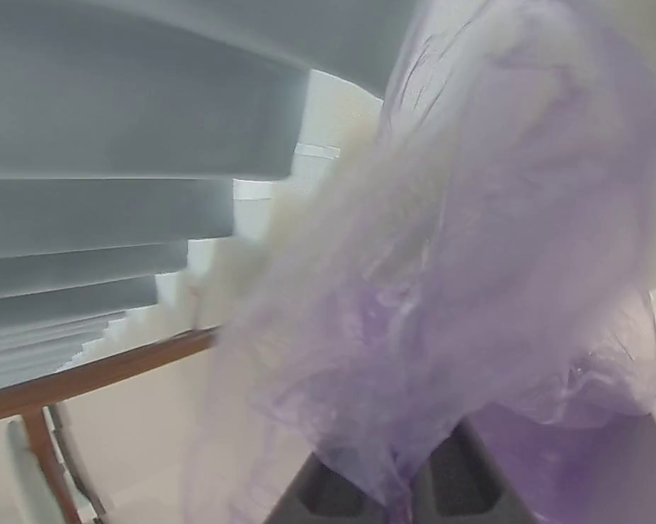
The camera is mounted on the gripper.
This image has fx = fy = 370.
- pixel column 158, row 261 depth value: 68 cm
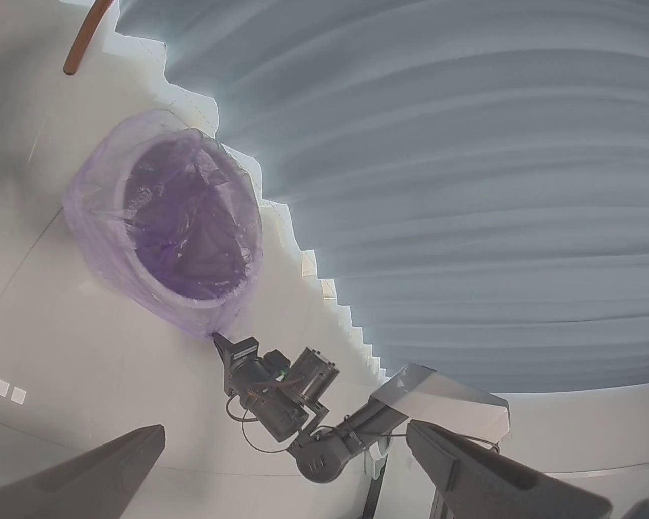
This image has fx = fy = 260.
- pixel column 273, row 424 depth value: 28 cm
